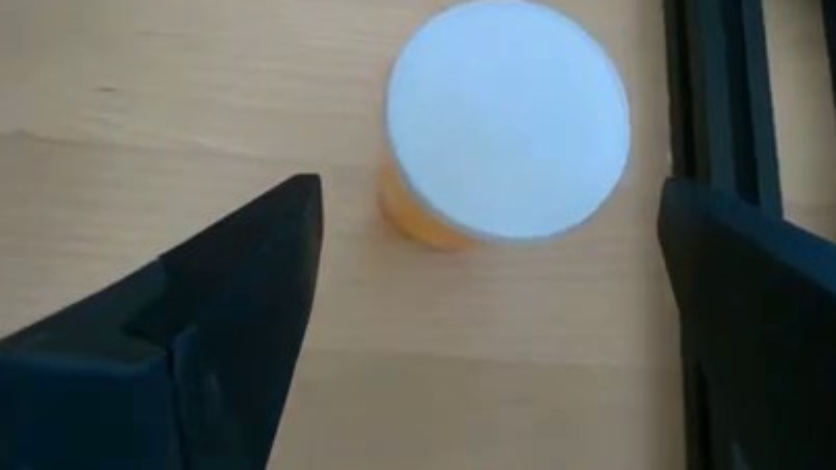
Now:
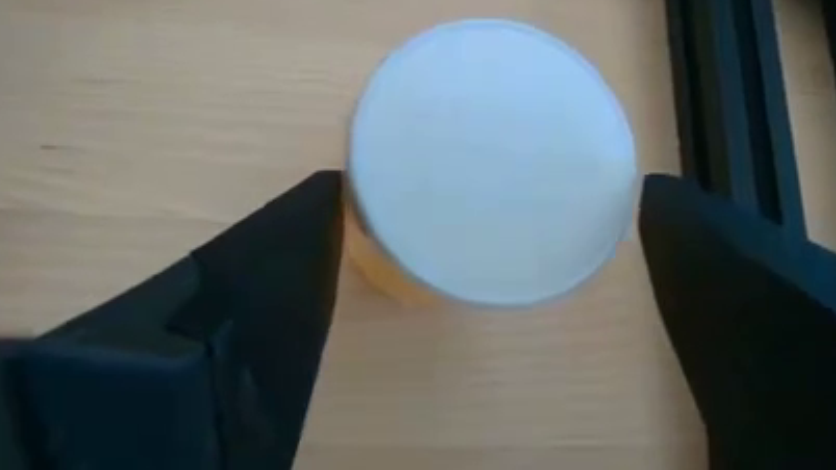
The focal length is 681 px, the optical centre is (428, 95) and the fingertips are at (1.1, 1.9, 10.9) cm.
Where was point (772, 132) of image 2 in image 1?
[752, 96]
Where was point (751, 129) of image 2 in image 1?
[732, 90]
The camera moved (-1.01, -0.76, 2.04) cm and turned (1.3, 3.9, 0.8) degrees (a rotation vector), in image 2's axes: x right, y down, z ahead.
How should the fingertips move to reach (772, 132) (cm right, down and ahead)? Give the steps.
In image 1: (752, 96)
Lens distortion: small
With the camera's turn undone = (752, 96) rotated by (-1.3, -3.9, -0.8) degrees = (697, 107)
Parallax in x = 697 - 772 = -75 px
Pixels from centre = 697 - 428 = 269 px
Depth = (focal length * move right - pixels from centre * move ahead) / parallax = (681 * (-1.01) - 269 * 2.04) / (-75) = (-687.81 - 548.76) / (-75) = -1236.57 / (-75) = 16.5 cm
Right of the camera = (x - centre x) * depth / focal length = (772 - 428) * 16.5 / 681 = 8.3 cm
Down from the camera = (y - centre y) * depth / focal length = (132 - 95) * 16.5 / 681 = 0.9 cm
Offset = (right, down, depth) - fingertips = (8.3, 0.9, 16.5) - (1.1, 1.9, 10.9) = (7.2, -1.0, 5.6) cm
Between the fingers? no
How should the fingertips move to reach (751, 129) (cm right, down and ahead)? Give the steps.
In image 1: (732, 90)
Lens distortion: small
With the camera's turn undone = (732, 90) rotated by (-1.3, -3.9, -0.8) degrees = (678, 102)
Parallax in x = 678 - 751 = -73 px
Pixels from centre = 678 - 428 = 250 px
Depth = (focal length * move right - pixels from centre * move ahead) / parallax = (681 * (-1.01) - 250 * 2.04) / (-73) = (-687.81 - 510) / (-73) = -1197.81 / (-73) = 16.4 cm
Right of the camera = (x - centre x) * depth / focal length = (751 - 428) * 16.4 / 681 = 7.8 cm
Down from the camera = (y - centre y) * depth / focal length = (129 - 95) * 16.4 / 681 = 0.8 cm
Offset = (right, down, depth) - fingertips = (7.8, 0.8, 16.4) - (1.1, 1.9, 10.9) = (6.7, -1.1, 5.5) cm
Between the fingers? no
